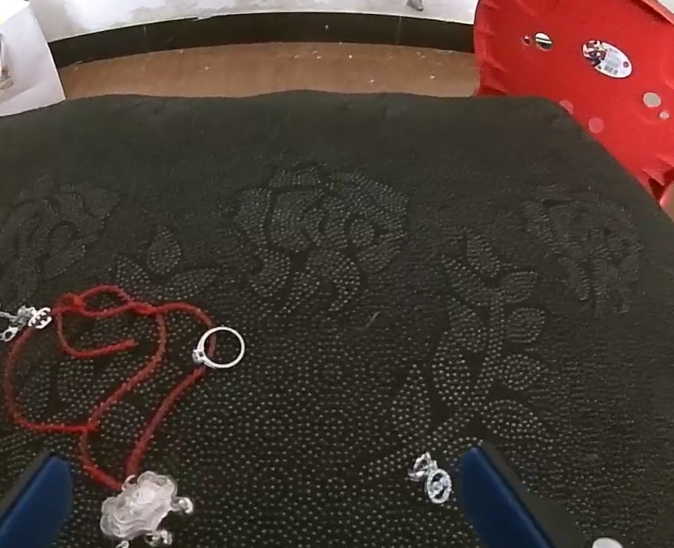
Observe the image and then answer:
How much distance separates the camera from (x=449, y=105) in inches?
13.29

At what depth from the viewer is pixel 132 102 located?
320 millimetres

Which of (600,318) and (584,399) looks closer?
(584,399)

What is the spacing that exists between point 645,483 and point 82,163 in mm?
366

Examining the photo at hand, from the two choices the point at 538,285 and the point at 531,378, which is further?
the point at 538,285

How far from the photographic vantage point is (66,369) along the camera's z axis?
0.595 ft

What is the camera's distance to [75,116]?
0.308m

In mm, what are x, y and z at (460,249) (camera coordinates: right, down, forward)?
(65, -14, 243)

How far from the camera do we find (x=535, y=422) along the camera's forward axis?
0.184 metres

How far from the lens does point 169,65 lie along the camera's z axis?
1267mm

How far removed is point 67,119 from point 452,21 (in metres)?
1.383

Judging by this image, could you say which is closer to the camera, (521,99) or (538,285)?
(538,285)

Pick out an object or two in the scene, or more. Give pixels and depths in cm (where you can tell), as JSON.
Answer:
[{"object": "red plastic stool", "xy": [604, 64], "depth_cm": 43.0}, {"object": "red cord necklace", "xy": [111, 372]}, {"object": "silver ring", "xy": [220, 347]}, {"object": "dark counter", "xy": [342, 249], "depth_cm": 23.6}]

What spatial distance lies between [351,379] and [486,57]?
0.547 metres

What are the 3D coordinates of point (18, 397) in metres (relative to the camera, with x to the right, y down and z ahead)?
(-0.140, 0.053, 0.169)

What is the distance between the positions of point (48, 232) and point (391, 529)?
232 mm

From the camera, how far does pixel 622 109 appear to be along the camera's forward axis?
45.6cm

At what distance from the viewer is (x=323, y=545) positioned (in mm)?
148
